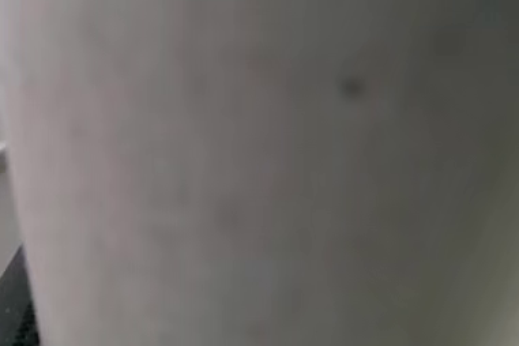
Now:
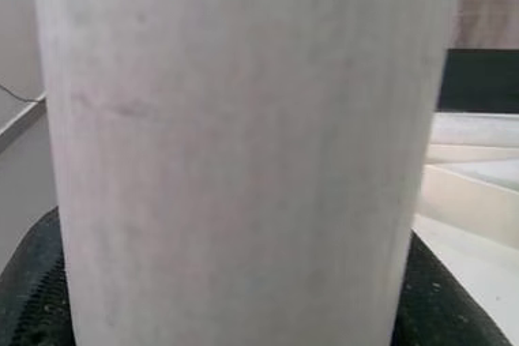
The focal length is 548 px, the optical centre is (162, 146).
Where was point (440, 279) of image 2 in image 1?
on the gripper
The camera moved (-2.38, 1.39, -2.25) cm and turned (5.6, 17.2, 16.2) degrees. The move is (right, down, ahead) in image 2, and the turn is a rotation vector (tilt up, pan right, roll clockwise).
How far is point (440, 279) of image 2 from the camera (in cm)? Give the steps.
In image 1: it moves with the camera, so can't triangulate
Depth: about 7.0 cm
